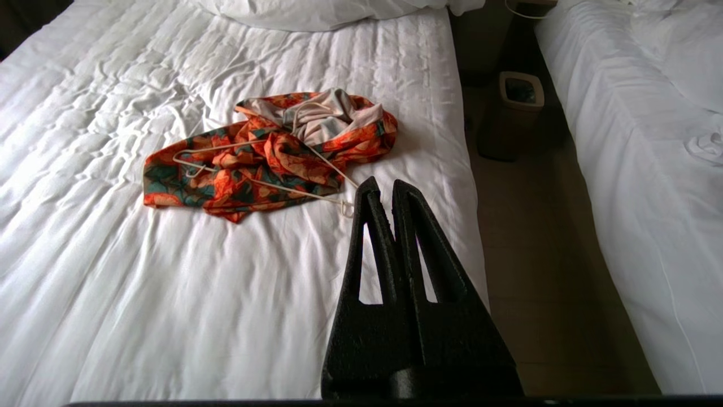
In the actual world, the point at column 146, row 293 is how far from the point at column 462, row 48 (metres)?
around 1.725 metres

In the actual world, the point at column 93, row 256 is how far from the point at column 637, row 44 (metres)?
around 1.463 metres

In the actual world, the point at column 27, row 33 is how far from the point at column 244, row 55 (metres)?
around 1.224 metres

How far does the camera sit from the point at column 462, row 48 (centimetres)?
around 177.4 centimetres

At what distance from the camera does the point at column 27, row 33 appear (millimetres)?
around 1493 millimetres

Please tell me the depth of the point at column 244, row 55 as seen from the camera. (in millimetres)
around 969 millimetres

